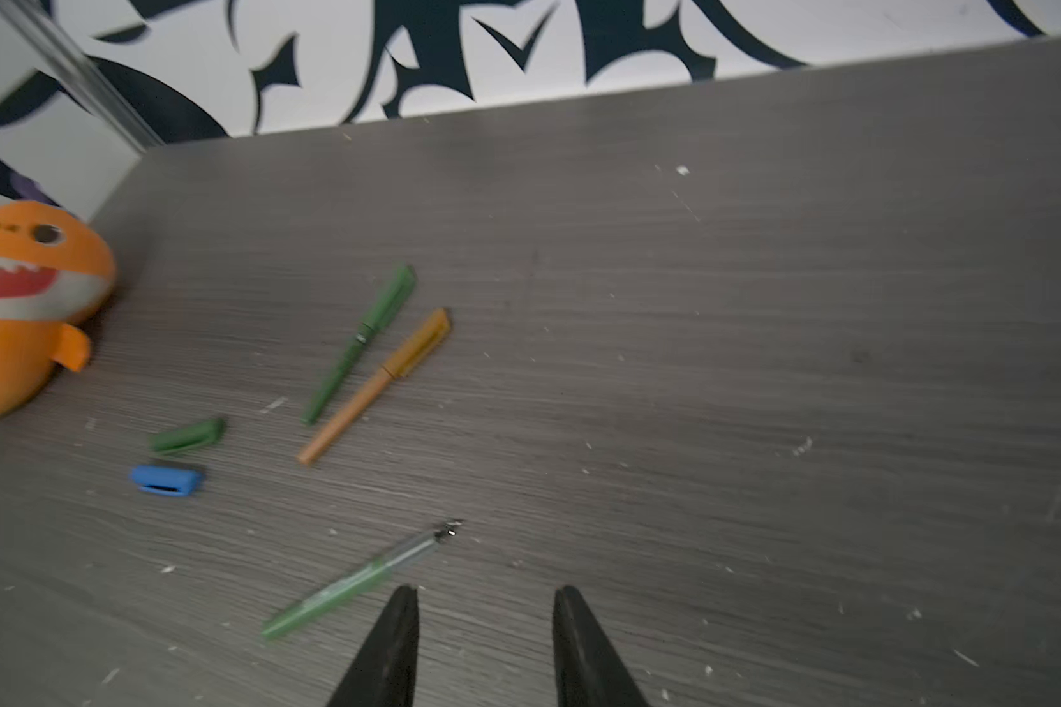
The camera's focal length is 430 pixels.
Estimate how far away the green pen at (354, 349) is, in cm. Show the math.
Actual size ≈ 13.7 cm
Endpoints: (303, 422), (412, 270)
Apparent size = √((412 − 303)² + (422 − 270)²) = 187 px
Distance from the camera = focal length × actual size ÷ apparent size = 430 × 13.7 ÷ 187 = 31.5 cm
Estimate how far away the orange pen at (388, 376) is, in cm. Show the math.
Actual size ≈ 13.6 cm
Endpoints: (303, 463), (448, 316)
Apparent size = √((448 − 303)² + (463 − 316)²) = 206 px
Distance from the camera = focal length × actual size ÷ apparent size = 430 × 13.6 ÷ 206 = 28.4 cm
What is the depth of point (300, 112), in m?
0.56
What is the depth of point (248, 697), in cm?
23.4
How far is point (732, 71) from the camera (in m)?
0.40
